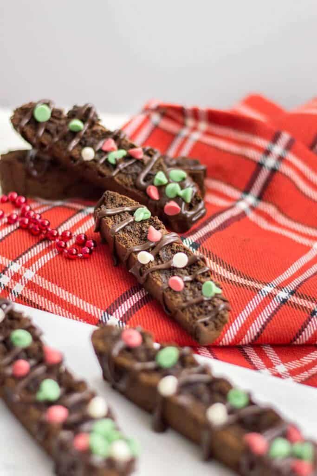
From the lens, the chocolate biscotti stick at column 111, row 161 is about 44.5 cm away.
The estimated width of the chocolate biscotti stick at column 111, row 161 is 3.0 cm.
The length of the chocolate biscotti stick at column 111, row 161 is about 11.5 cm.
